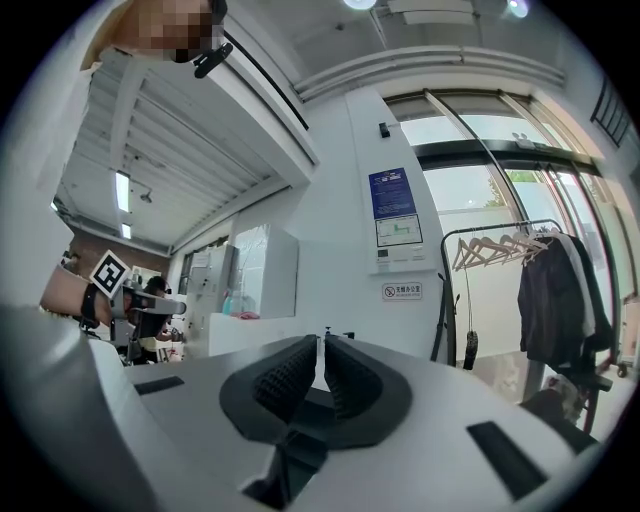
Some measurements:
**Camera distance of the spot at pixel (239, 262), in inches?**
44

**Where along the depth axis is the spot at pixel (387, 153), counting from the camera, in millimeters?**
1161

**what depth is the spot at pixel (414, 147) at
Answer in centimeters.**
131

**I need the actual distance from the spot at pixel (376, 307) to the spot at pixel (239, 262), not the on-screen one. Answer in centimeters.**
107

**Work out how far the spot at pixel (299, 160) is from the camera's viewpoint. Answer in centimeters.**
136

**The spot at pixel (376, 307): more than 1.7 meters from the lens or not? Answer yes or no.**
No.

